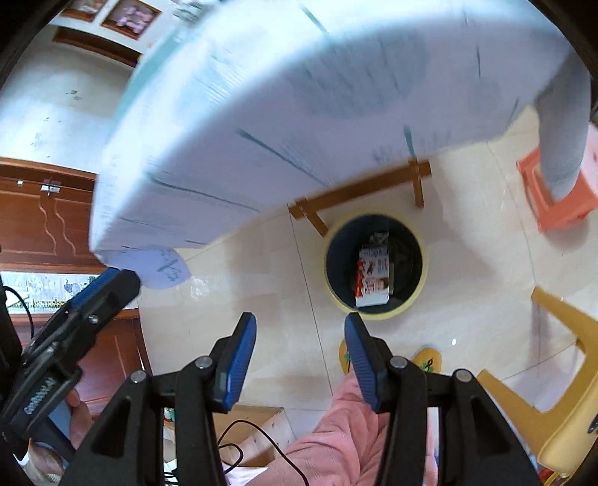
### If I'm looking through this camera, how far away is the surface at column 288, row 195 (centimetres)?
24.8

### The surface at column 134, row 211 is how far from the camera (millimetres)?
193

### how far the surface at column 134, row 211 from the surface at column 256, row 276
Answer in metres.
0.737

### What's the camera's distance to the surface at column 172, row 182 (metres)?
0.167

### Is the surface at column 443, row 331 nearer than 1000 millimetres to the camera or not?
Yes.

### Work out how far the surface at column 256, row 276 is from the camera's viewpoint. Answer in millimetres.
910

